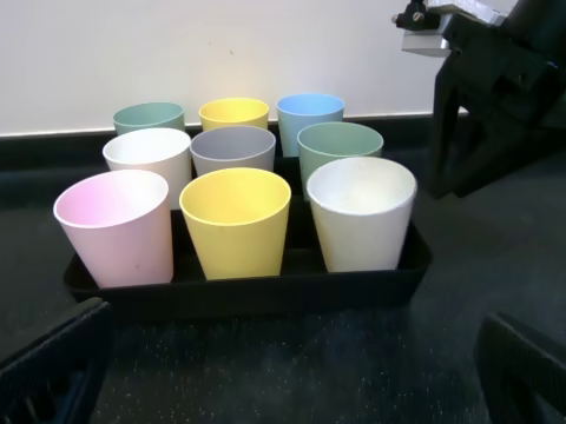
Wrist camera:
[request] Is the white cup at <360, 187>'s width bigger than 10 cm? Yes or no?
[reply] No
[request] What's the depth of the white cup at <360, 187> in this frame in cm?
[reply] The white cup at <360, 187> sits about 28.2 cm away.
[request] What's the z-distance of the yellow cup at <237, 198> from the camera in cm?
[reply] Maybe 30.4 cm.
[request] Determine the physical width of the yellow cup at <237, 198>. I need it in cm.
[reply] Something like 6.6 cm.
